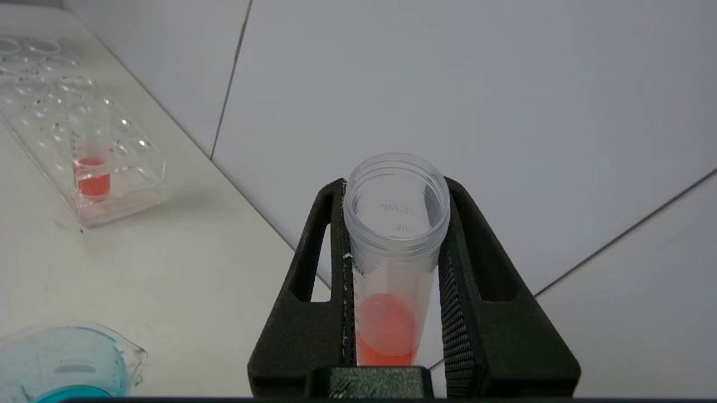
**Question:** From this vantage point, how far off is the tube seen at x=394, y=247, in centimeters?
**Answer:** 9.9 cm

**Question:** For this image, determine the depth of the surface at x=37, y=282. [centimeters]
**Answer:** 31.5 cm

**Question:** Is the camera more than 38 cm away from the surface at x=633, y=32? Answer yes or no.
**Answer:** no

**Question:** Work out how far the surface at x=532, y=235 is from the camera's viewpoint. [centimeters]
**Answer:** 29.8 cm

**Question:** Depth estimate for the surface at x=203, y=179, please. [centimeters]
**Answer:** 48.1 cm

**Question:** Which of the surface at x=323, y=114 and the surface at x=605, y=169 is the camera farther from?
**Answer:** the surface at x=323, y=114

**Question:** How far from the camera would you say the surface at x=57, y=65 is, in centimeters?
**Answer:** 50.4 cm

